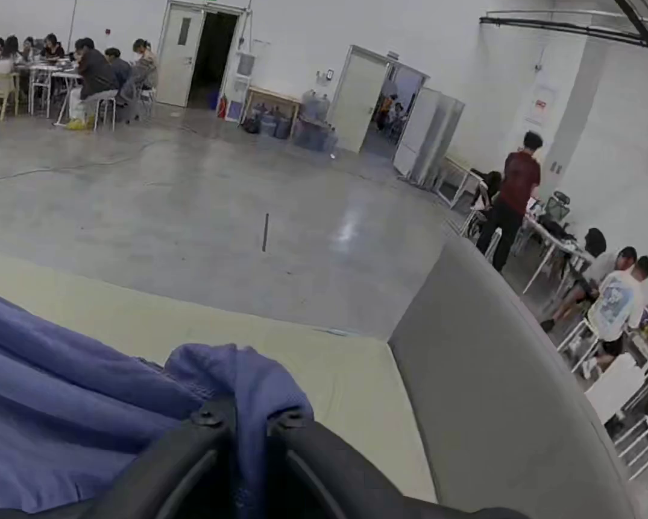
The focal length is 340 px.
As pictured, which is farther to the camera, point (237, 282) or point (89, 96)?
point (89, 96)

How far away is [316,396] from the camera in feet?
3.26

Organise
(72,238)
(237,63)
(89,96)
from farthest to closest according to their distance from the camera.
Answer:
(237,63), (89,96), (72,238)

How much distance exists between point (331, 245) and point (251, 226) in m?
0.73

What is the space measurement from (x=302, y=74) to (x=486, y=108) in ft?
13.41

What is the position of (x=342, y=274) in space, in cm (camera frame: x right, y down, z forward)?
(14.4, 12.0, 270.0)

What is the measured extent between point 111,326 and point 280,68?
6.29m

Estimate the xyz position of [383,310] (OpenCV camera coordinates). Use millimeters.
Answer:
(435, 365, 2477)

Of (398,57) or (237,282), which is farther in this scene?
(398,57)

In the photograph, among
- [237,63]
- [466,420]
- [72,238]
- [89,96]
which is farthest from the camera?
[237,63]

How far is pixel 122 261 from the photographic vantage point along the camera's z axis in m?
1.84

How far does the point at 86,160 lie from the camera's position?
2801 mm

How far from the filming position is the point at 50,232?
175.9 cm

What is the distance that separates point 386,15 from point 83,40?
5.34 m

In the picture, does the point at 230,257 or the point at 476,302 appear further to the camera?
the point at 230,257

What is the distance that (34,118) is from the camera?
3346 mm

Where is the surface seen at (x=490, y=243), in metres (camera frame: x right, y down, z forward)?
(2.102, -0.191, 4.038)

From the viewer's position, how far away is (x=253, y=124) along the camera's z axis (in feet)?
18.94

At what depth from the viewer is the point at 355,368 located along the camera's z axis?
1.16 m

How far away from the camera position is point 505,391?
755mm

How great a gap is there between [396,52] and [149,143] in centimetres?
504.5

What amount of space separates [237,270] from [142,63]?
3.94m

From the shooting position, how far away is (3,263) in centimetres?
85.8
